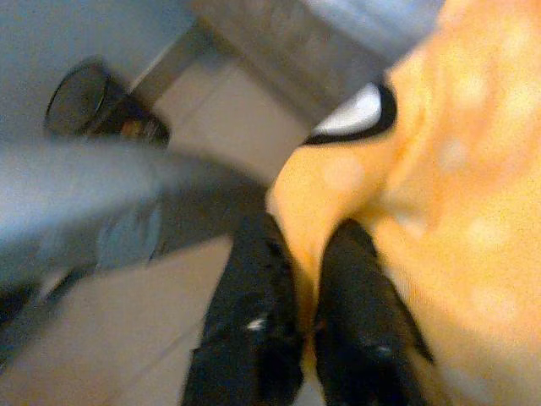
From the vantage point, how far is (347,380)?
6.2cm

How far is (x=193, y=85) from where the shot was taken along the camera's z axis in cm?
99.9

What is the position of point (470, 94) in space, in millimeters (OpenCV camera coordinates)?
(54, -29, 93)

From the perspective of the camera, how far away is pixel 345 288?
66 mm

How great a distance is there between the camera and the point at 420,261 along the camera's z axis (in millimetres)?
84

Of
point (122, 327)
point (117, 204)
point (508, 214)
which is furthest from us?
point (122, 327)

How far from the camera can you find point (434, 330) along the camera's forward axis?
0.075m

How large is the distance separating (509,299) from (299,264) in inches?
1.87

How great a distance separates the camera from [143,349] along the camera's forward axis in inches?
33.49

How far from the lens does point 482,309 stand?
0.077 m

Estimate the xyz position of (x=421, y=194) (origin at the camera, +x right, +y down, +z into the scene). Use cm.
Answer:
(3.9, -0.2, 9.0)

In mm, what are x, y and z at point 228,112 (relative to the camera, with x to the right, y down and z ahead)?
(-112, -232, 902)

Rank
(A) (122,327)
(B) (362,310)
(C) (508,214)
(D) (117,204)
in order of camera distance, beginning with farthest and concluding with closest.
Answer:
(A) (122,327), (D) (117,204), (C) (508,214), (B) (362,310)

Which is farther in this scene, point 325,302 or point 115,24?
point 115,24

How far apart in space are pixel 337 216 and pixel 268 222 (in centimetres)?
1.6

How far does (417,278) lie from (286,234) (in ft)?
0.108

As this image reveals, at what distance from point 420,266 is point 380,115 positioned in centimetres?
3.9

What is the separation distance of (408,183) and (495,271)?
29 millimetres

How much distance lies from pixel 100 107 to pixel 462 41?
929 millimetres

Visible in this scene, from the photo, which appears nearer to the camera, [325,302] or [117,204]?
[325,302]

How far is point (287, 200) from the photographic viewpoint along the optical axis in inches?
3.20

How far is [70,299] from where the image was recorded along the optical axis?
0.986m

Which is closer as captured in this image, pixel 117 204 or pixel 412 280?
pixel 412 280
